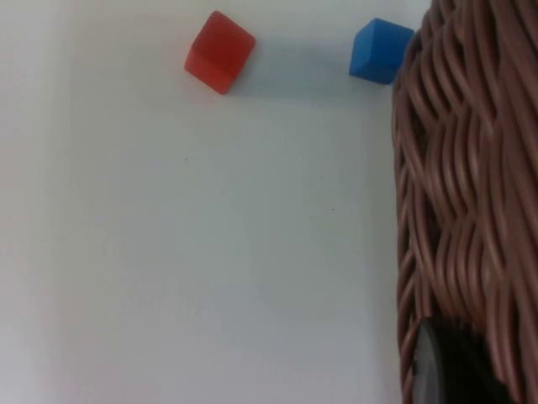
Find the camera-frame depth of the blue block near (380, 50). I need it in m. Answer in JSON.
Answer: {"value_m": 0.325}
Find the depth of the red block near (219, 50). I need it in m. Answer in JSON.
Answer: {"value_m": 0.290}
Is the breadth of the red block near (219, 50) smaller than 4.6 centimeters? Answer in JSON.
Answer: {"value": true}
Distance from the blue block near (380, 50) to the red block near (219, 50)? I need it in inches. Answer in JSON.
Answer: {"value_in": 4.1}
